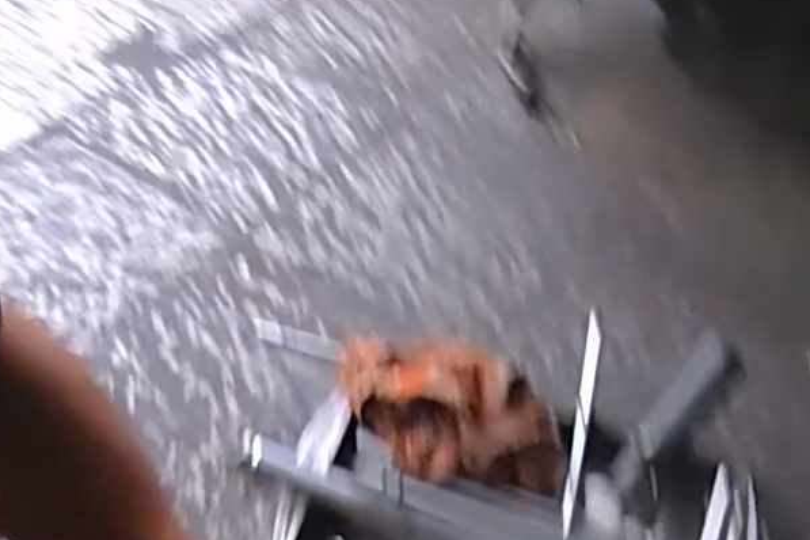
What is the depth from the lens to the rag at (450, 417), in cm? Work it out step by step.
Edges: (343, 394), (556, 420)
Actual span across the line of sight ≈ 17.7 cm
Span in pixels = √((556 - 343)² + (420 - 394)²) = 215 px
Focal length ≈ 860 px
Distance = focal length · actual span / span in pixels = 860 · 17.7 / 215 = 70.8 cm
